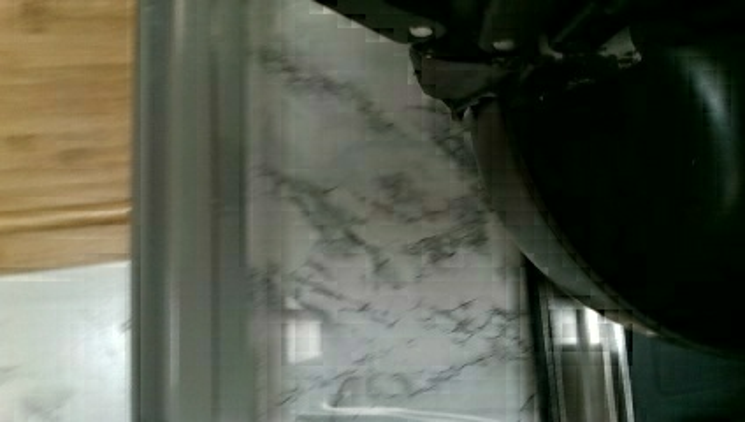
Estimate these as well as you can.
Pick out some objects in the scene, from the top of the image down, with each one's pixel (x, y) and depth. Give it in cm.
1. wooden cutting board: [65, 65]; 23.0 cm
2. black stovetop: [670, 382]; 26.0 cm

